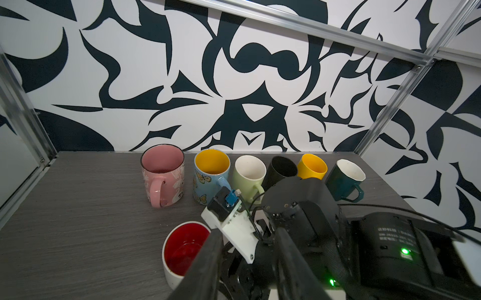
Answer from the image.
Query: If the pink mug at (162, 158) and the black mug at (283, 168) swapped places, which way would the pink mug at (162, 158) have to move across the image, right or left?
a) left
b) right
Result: b
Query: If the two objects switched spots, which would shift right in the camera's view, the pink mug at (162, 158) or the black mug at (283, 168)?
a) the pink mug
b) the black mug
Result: a
